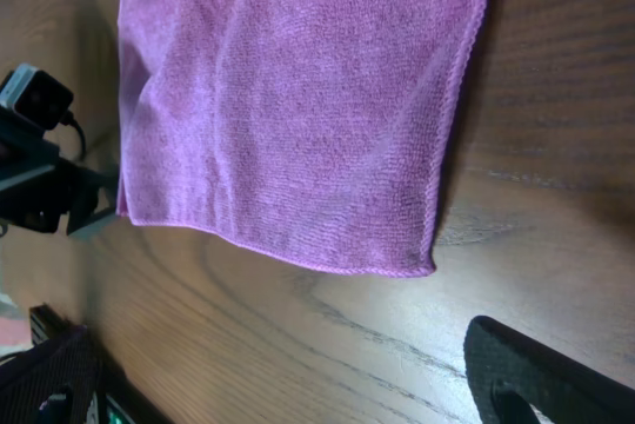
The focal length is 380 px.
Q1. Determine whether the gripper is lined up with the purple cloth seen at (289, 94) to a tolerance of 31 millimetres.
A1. no

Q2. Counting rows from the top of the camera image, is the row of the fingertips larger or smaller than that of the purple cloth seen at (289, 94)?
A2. larger

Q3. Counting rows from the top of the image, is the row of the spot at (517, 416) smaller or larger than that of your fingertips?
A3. larger

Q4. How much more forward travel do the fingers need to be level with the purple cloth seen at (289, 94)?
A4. about 13.1 centimetres

